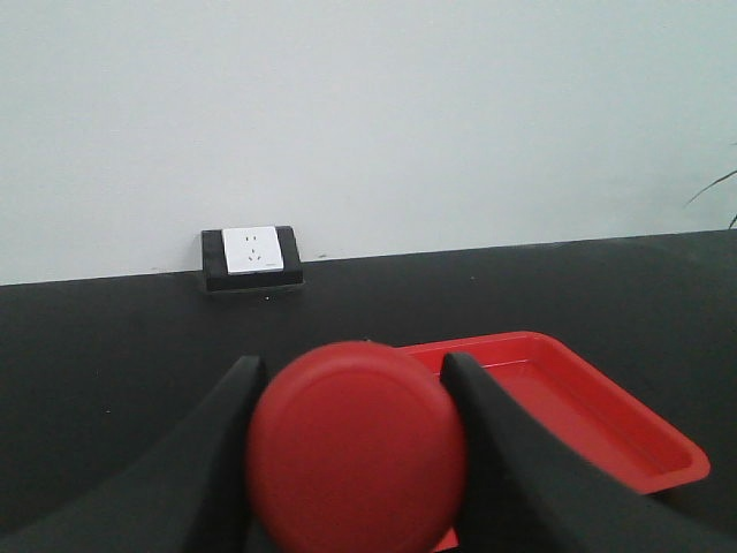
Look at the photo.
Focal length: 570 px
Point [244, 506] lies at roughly 67 mm from the camera.
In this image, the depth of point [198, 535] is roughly 61 mm.
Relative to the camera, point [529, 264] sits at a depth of 1029 mm.
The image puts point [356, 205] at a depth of 983 mm.
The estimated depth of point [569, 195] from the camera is 1129 mm.
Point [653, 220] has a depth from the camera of 1231 mm.
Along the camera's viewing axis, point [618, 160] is 1137 mm out.
